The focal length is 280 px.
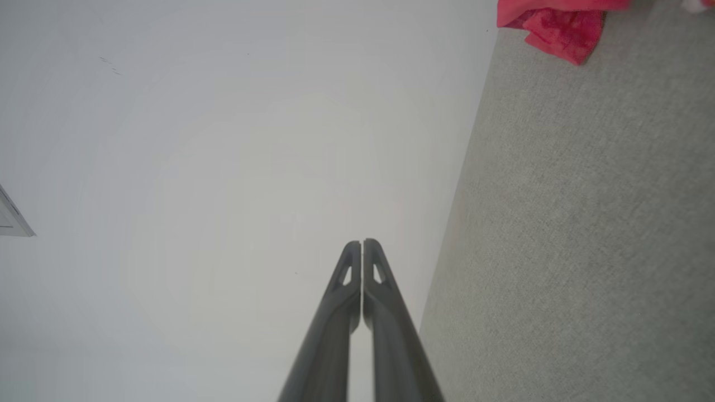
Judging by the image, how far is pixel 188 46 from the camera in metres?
0.46

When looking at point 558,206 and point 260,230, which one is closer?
point 558,206

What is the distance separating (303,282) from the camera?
0.70m

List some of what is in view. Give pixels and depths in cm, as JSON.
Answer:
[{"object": "garment", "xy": [558, 27], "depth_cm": 16.9}]

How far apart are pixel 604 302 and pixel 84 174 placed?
31.78 inches

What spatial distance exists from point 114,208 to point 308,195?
0.42 meters

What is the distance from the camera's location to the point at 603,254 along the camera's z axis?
15.5 centimetres

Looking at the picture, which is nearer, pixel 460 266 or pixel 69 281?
pixel 460 266

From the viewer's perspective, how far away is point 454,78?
20.28 inches

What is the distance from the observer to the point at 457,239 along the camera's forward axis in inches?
15.37

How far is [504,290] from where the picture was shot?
25.6 cm

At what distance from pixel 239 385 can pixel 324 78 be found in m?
0.96

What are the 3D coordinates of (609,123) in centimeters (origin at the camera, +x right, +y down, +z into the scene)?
(14.8, -4.5, 15.4)

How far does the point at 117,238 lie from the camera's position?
61.2 cm

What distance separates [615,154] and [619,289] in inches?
2.94

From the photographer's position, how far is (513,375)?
0.773ft

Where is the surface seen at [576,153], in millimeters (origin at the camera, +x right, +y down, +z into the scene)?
(147, -32, 178)

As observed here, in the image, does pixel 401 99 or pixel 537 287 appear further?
pixel 401 99
